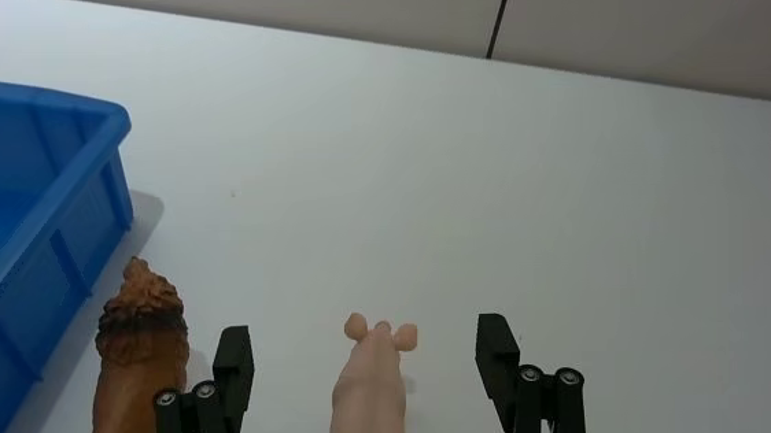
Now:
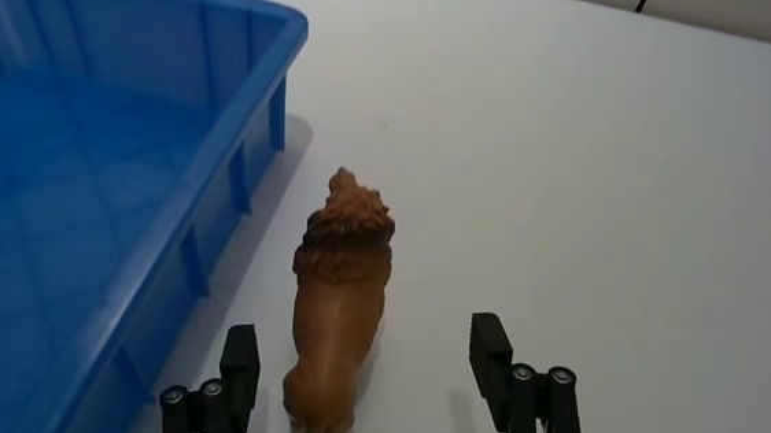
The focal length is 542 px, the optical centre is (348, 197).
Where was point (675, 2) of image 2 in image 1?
[520, 45]
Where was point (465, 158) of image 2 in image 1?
[309, 216]
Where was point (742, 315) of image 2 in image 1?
[551, 339]
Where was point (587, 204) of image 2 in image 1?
[420, 249]
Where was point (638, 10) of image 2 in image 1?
[488, 56]
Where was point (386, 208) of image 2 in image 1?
[171, 291]
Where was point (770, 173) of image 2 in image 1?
[592, 200]
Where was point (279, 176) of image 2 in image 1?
[126, 253]
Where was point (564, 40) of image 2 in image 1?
[415, 91]
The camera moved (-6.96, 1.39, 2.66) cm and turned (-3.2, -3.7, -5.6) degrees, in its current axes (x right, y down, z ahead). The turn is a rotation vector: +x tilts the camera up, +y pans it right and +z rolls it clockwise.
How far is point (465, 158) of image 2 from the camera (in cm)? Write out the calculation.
Match in image 1: (309, 216)
Lens distortion: small
Corrected for the turn = (309, 216) rotated by (3.2, 3.7, 5.6) degrees = (344, 184)
Parallax in x = 344 − 465 = -121 px
Pixels from centre = 344 − 348 = -4 px
Depth = (focal length × move right − pixels from centre × move ahead) / parallax = (542 × (-6.96) − (-4) × 2.66) / (-121) = (-3772.32 − (-10.64)) / (-121) = -3761.68 / (-121) = 31.1 cm
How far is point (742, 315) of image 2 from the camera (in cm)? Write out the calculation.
Match in image 1: (551, 339)
Lens distortion: small
Corrected for the turn = (551, 339) rotated by (3.2, 3.7, 5.6) degrees = (575, 331)
Parallax in x = 575 − 742 = -167 px
Pixels from centre = 575 − 348 = 227 px
Depth = (focal length × move right − pixels from centre × move ahead) / parallax = (542 × (-6.96) − 227 × 2.66) / (-167) = (-3772.32 − 603.82) / (-167) = -4376.14 / (-167) = 26.2 cm
